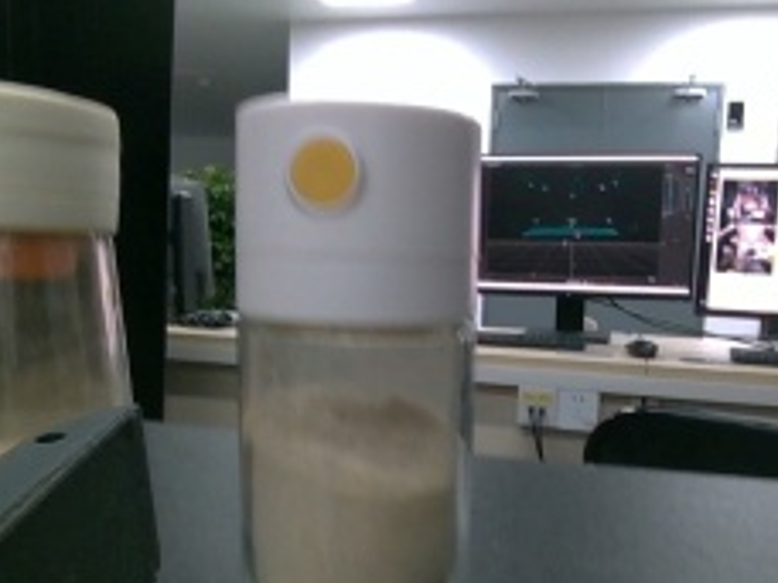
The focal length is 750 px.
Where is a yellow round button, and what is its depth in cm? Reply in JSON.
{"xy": [322, 165], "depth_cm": 16.8}
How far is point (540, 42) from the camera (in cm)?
374.0
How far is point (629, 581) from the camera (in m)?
0.232
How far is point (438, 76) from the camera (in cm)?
390.6
